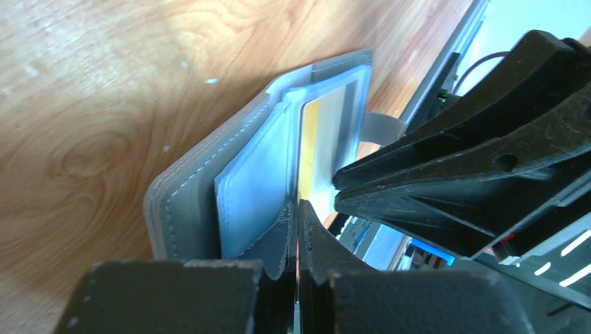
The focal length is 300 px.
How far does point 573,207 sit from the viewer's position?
0.129 meters

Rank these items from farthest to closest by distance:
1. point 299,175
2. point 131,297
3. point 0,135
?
point 299,175 → point 0,135 → point 131,297

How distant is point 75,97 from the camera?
0.212ft

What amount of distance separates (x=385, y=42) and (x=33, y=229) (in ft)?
0.658

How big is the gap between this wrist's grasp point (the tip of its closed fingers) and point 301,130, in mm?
41

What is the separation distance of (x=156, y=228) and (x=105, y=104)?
37mm

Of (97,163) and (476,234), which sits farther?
(476,234)

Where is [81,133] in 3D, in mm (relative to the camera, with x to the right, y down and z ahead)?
(-50, -8, 68)

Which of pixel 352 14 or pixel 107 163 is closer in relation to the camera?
pixel 107 163

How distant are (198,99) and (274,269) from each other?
0.182ft

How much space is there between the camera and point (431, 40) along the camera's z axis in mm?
290

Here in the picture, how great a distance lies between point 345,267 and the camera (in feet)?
0.239

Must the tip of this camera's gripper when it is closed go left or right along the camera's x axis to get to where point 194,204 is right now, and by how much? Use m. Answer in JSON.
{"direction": "left", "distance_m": 0.032}

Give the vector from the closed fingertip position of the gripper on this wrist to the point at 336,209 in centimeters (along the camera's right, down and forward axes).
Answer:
(2.1, 0.4, 1.2)

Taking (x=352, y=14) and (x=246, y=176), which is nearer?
(x=246, y=176)

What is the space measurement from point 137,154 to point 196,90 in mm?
25

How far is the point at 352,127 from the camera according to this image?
176 mm

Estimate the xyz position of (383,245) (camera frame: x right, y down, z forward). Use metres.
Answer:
(0.132, 0.122, 0.483)

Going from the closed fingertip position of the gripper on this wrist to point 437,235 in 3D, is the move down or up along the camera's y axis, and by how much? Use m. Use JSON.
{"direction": "down", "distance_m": 0.019}

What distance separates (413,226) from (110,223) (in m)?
0.143

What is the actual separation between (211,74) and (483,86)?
0.130 m

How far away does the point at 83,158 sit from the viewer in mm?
70

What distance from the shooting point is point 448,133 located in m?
0.151

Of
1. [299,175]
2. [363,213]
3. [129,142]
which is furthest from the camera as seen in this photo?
[363,213]

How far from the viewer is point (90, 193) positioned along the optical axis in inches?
2.93

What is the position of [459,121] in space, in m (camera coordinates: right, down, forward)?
(0.079, -0.024, 0.148)

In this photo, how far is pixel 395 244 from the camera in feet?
1.967
